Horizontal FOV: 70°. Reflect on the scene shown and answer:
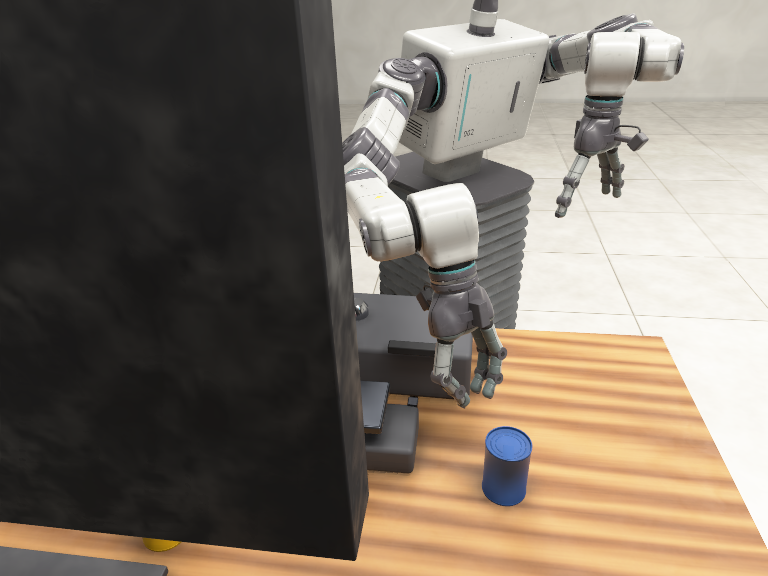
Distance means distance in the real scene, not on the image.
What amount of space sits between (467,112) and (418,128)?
124mm

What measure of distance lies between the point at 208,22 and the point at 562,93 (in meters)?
6.469

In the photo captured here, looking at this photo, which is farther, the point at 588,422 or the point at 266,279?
the point at 588,422

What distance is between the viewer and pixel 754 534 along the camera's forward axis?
699mm

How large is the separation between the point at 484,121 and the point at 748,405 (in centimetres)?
144.9

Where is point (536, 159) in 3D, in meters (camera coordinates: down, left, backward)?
(-1.032, -1.225, -4.390)

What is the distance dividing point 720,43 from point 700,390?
16.712ft

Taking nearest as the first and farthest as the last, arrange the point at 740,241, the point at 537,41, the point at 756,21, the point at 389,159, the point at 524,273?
the point at 389,159 < the point at 537,41 < the point at 524,273 < the point at 740,241 < the point at 756,21

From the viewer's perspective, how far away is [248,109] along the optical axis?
0.238 metres

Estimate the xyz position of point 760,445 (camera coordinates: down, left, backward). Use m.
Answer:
(0.514, -1.228, -1.781)

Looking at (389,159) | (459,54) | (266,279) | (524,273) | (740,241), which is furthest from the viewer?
(740,241)

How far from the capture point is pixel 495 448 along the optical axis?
726mm

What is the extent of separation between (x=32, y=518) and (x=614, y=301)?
2.520m

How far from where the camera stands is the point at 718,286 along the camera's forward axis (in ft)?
8.636

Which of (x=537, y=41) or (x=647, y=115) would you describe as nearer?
(x=537, y=41)

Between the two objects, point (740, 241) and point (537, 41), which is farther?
point (740, 241)

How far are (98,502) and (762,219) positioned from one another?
12.537ft

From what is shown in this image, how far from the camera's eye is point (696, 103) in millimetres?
5801

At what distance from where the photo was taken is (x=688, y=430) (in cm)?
85.4

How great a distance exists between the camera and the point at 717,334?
2304mm

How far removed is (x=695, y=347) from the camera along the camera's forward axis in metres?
2.234

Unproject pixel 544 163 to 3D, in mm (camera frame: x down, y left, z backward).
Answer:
(-979, -1262, -4297)

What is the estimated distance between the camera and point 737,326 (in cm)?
234.8
